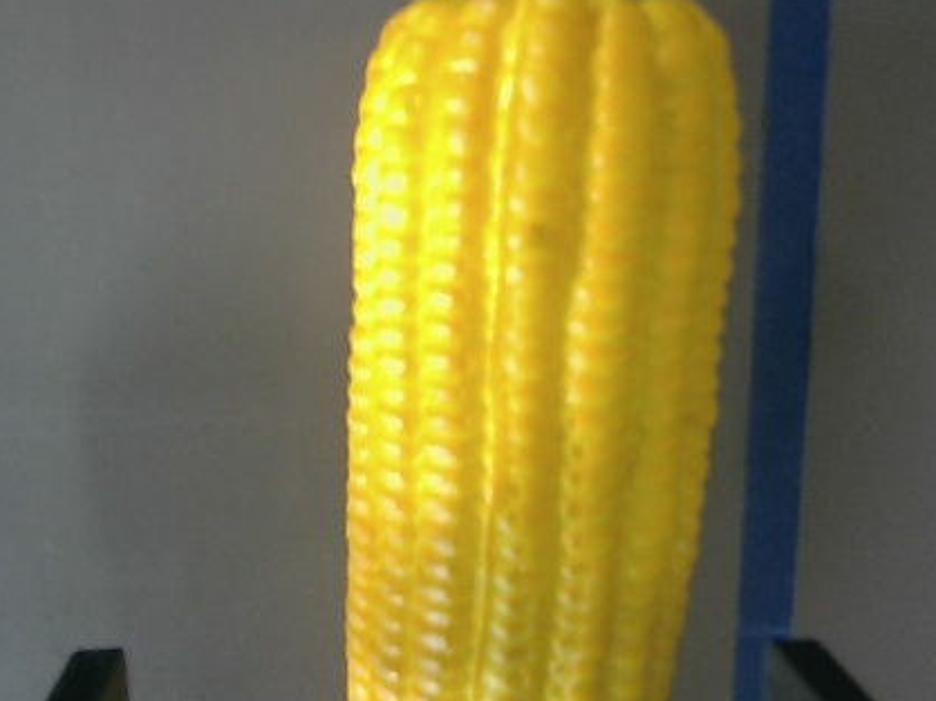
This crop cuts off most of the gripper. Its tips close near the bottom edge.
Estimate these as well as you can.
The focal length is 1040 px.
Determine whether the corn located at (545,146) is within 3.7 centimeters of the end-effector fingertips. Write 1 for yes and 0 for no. 0
